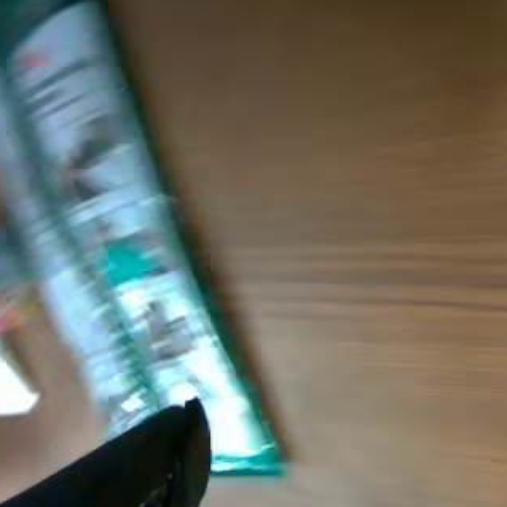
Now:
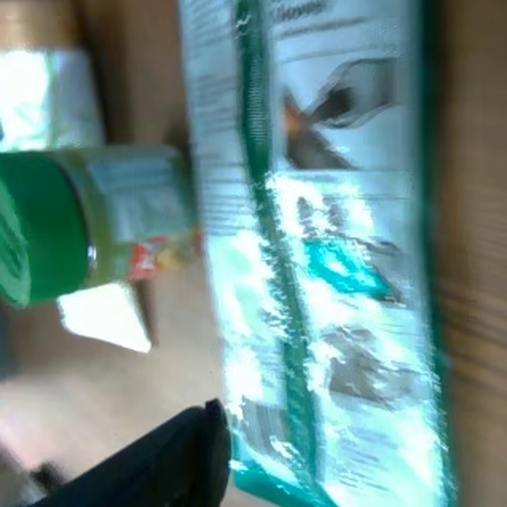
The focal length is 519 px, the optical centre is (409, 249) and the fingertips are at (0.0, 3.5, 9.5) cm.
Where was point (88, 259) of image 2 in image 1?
out of view
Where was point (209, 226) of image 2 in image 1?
[40, 272]
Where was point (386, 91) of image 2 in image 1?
[113, 135]
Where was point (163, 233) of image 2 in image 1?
[4, 287]
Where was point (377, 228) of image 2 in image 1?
[139, 223]
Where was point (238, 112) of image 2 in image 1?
[30, 180]
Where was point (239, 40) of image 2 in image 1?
[16, 130]
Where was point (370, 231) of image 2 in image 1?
[137, 226]
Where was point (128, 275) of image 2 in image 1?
out of view
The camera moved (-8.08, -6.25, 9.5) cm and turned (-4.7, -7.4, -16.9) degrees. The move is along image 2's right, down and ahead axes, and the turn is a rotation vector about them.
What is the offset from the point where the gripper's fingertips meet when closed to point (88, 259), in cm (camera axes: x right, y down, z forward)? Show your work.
Same point in image 1: out of view, so can't triangulate
Depth: about 22.3 cm
Right of the camera: about -14.0 cm
Down from the camera: about 0.4 cm
From the fingertips = (right, down, depth) - fingertips = (-14.0, 0.4, 22.3) - (0.0, 3.5, 9.5) = (-14.0, -3.1, 12.8) cm
Between the fingers? no
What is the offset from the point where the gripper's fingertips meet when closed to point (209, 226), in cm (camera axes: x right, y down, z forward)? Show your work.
Same point in image 1: (40, 272)
Lens distortion: small
Without the rotation = (40, 272) rotated by (4.7, 7.4, 16.9) degrees = (144, 138)
Disparity in y = 138 - 226 = -88 px
Pixels from centre = 138 - 249 = -111 px
Depth = (focal length * move down - pixels from centre * move ahead) / disparity = (519 * (-6.25) - (-111) * 9.5) / (-88) = (-3243.75 - (-1054.5)) / (-88) = -2189.25 / (-88) = 24.9 cm
Right of the camera = (x - centre x) * depth / focal length = (209 - 409) * 24.9 / 519 = -9.6 cm
Down from the camera = (y - centre y) * depth / focal length = (226 - 249) * 24.9 / 519 = -1.1 cm
From the fingertips = (right, down, depth) - fingertips = (-9.6, -1.1, 24.9) - (0.0, 3.5, 9.5) = (-9.6, -4.6, 15.4) cm
Between the fingers? no
